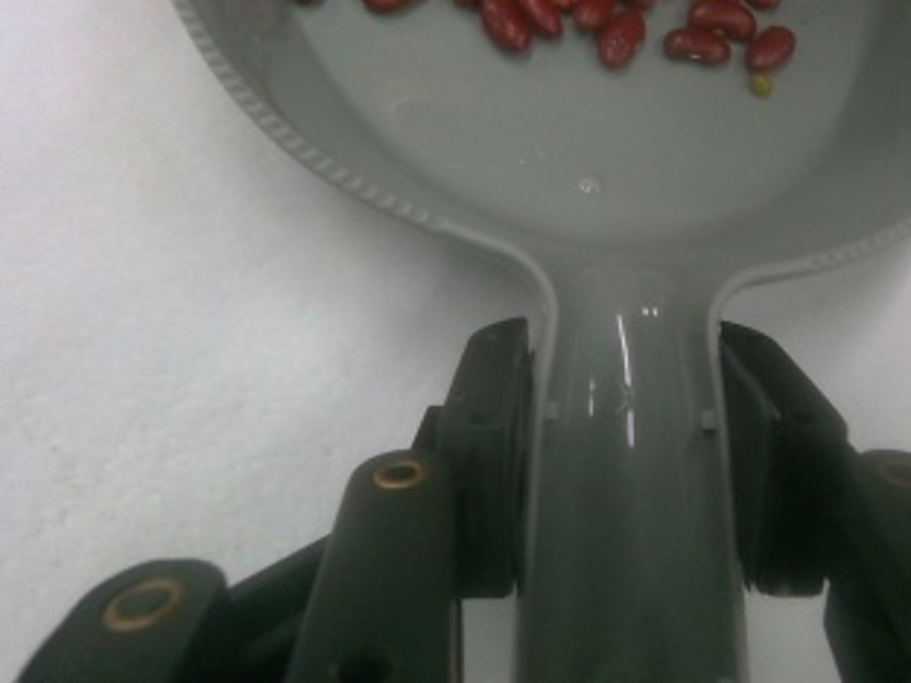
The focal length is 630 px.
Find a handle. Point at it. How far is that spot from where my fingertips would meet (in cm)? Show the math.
Where the fingertips would meet: at (612, 369), depth ≈ 11.2 cm
Handle: at (629, 564), depth ≈ 7.3 cm
Ahead = object depth - fingertip depth = 7.3 - 11.2 = -3.9 cm
Right of the fingertips ≈ -0.2 cm
Down from the fingertips ≈ 2.0 cm
Total distance = sqrt(ahead^2 + right^2 + down^2) = sqrt((-3.9)^2 + (-0.2)^2 + 2.0^2) = 4.4 cm
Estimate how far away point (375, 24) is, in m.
0.131
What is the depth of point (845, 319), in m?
0.151
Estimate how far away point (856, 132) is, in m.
0.143
